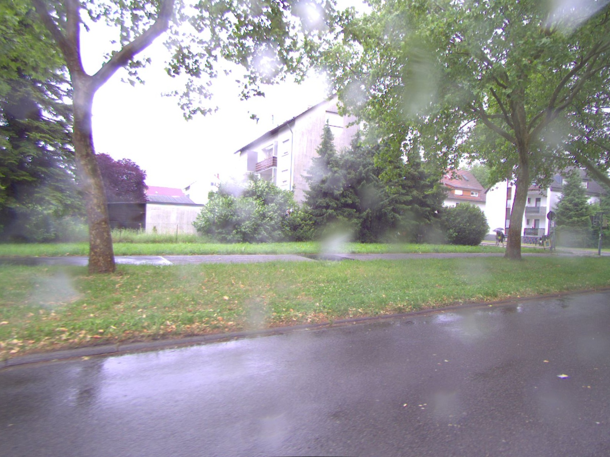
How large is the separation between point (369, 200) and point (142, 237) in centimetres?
1712

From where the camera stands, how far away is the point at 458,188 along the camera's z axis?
67512 millimetres

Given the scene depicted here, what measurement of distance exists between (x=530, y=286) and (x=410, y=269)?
309 centimetres

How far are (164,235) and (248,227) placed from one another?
4973 mm

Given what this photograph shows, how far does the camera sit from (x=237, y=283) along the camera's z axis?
7701 millimetres

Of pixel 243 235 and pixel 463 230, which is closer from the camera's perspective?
pixel 243 235

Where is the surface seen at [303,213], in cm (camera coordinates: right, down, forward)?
(-8, -110, 2944)

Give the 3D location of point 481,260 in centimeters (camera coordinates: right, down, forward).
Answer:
(676, 118, 1414)

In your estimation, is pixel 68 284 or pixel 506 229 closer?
pixel 68 284

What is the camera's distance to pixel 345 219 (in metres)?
29.8

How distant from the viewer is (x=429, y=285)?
858cm

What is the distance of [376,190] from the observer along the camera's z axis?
30.1 metres

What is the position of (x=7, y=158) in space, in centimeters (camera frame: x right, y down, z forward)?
(-1297, -291, 1680)

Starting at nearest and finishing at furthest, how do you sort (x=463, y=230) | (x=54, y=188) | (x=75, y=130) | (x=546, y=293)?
(x=75, y=130), (x=546, y=293), (x=54, y=188), (x=463, y=230)

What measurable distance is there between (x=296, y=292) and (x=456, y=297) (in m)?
3.40

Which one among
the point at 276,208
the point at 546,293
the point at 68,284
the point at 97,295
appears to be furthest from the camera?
the point at 276,208

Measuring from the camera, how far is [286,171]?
117 feet

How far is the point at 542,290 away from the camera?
30.8ft

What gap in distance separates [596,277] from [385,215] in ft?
64.4

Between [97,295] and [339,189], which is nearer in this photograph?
[97,295]

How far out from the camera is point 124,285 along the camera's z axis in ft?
22.8

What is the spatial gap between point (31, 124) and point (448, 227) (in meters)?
30.7

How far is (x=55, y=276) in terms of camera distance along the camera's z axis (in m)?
7.16
